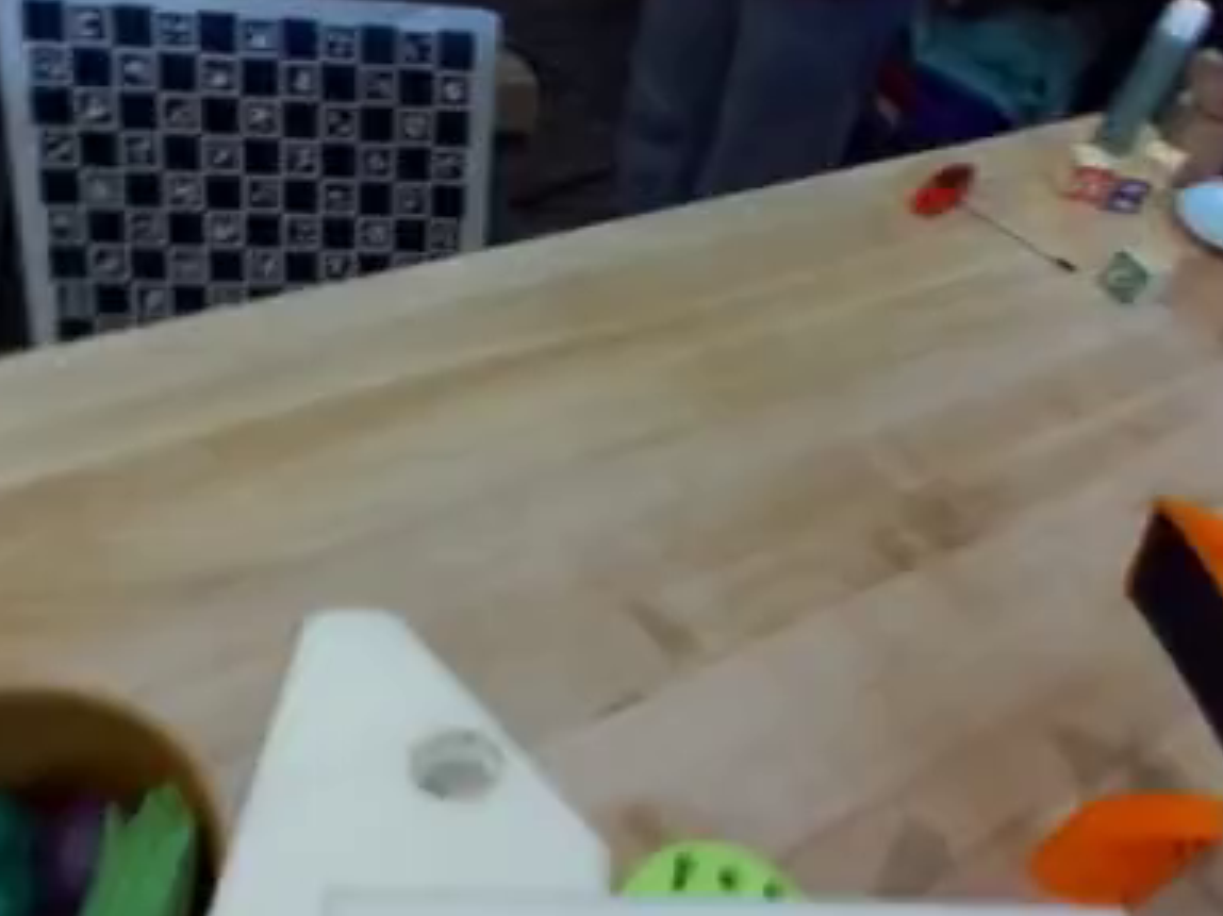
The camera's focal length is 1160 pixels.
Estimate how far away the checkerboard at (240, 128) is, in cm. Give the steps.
True size ≈ 65.2 cm
Opposite edges: (9, 158), (497, 96)
Size in the image = √((497 - 9)² + (158 - 96)²) = 492 px
Depth = focal length · true size / size in the image = 1160 · 65.2 / 492 = 153.7 cm
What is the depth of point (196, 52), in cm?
151.4
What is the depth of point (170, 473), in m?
0.588
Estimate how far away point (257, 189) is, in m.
1.631
